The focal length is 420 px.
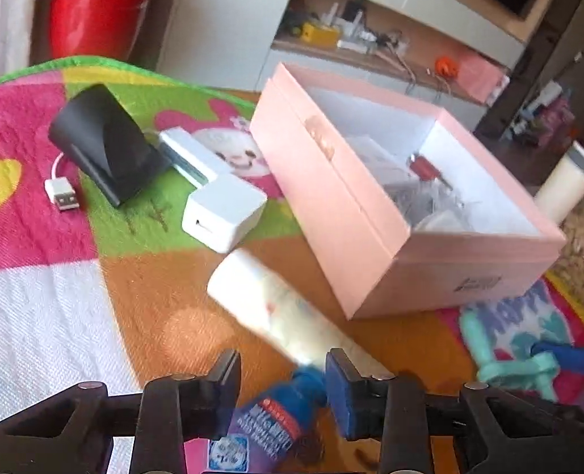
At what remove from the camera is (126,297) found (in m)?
0.19

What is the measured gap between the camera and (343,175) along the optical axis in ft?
0.79

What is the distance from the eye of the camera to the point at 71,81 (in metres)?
0.31

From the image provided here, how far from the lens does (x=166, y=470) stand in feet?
0.20

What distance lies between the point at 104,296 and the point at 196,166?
0.362 ft

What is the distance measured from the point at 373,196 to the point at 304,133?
0.08 metres

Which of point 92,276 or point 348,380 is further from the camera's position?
point 92,276

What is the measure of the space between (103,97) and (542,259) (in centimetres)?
32.5

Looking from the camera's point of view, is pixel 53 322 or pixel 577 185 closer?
pixel 53 322

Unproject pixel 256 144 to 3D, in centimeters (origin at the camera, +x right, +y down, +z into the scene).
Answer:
(-2.9, -7.6, 34.1)

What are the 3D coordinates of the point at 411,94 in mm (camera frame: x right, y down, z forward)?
(653, -778, 2172)

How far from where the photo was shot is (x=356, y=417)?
3.85 inches

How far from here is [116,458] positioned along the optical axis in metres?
0.13

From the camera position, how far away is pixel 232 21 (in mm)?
1456

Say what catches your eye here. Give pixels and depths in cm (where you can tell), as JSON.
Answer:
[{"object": "cream tube", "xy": [281, 304], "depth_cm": 18.9}, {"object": "white USB cable", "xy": [62, 191]}, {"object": "small pink-and-blue tube", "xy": [275, 426], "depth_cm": 13.8}, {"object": "open pink box", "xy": [366, 216], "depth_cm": 22.1}, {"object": "white charger block", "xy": [224, 214], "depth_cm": 22.9}]

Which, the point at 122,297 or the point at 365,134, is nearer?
the point at 122,297

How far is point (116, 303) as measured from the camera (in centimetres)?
18.6

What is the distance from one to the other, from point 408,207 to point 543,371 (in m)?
0.16
